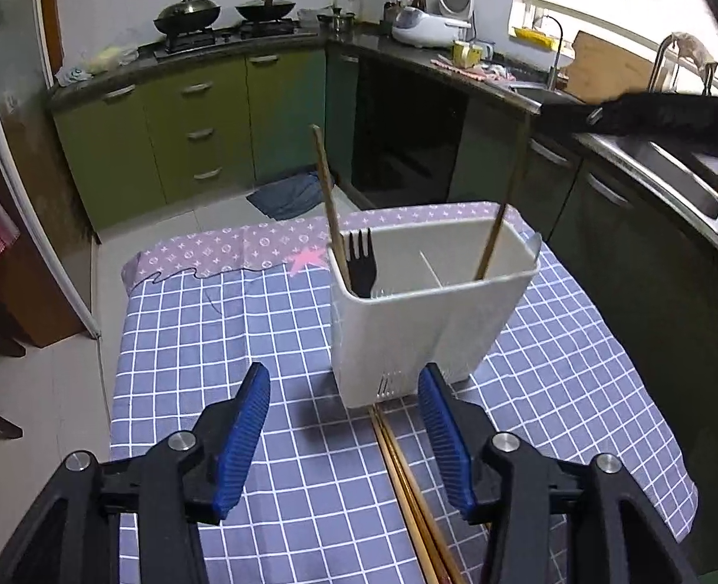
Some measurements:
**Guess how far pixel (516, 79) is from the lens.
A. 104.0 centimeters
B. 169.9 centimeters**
A

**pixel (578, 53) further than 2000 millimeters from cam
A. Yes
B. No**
B

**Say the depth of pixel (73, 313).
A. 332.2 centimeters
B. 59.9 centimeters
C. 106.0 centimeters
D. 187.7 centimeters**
C

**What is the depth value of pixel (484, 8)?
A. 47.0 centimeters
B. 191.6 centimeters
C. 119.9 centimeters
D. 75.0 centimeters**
C

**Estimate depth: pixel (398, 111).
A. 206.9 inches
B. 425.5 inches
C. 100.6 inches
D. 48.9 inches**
D

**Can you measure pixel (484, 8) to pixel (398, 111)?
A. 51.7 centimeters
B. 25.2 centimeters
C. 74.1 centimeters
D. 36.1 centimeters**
C

